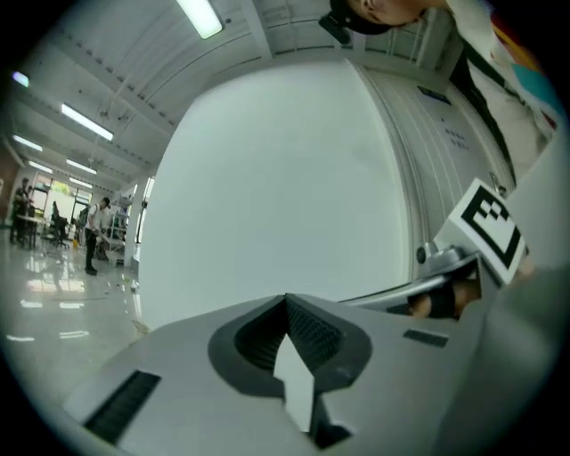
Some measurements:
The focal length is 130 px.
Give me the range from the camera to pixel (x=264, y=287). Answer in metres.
0.365
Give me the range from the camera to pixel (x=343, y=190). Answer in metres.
0.370
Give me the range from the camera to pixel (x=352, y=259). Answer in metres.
0.332
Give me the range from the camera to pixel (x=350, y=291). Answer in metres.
0.319
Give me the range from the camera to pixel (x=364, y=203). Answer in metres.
0.351
